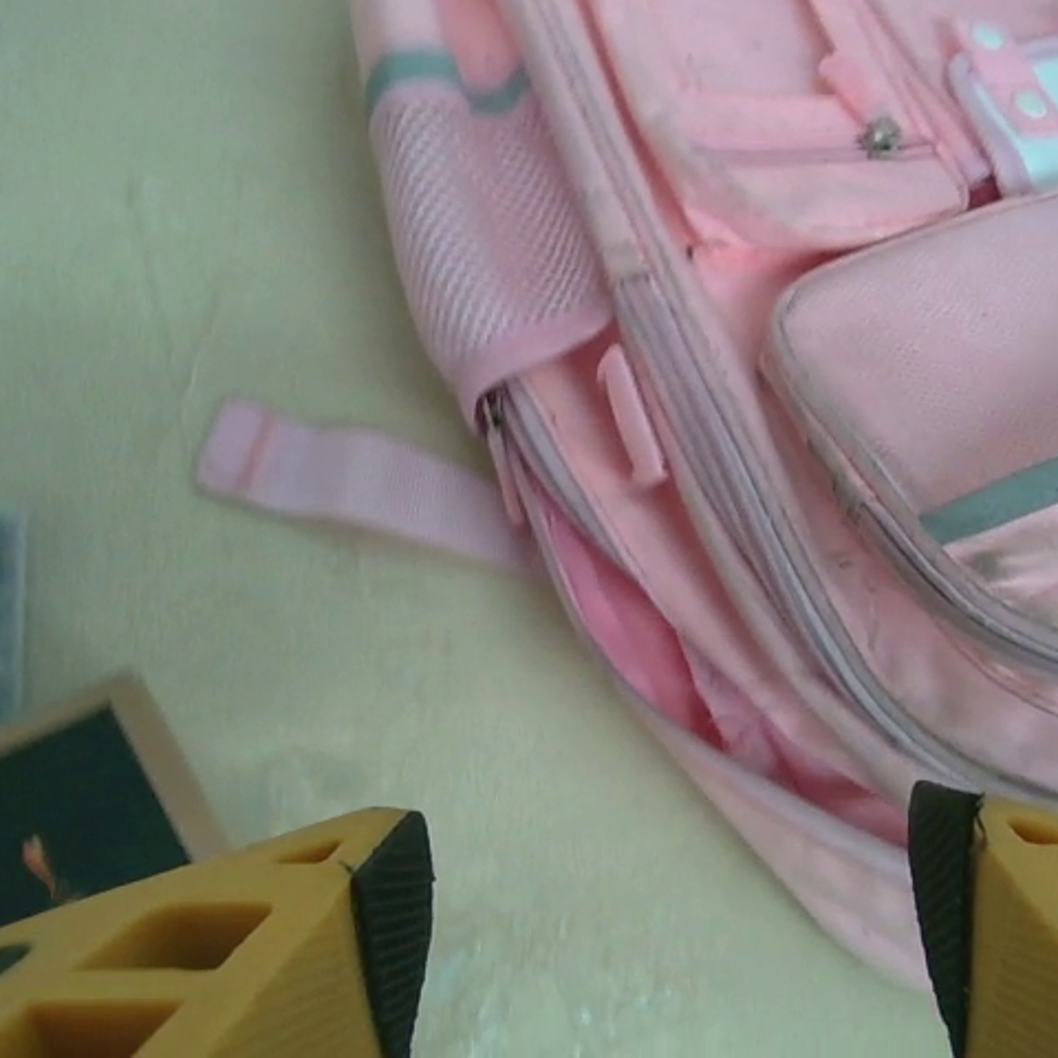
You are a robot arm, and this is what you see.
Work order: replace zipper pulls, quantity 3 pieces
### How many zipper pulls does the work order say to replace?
The work order says to replace 3 zipper pulls.

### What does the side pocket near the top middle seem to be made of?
It seems to be made of pink mesh fabric.

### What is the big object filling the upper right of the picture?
It is a pink backpack.

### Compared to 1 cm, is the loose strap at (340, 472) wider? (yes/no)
yes

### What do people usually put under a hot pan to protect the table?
A trivet

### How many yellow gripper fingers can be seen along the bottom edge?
Two gripper fingers

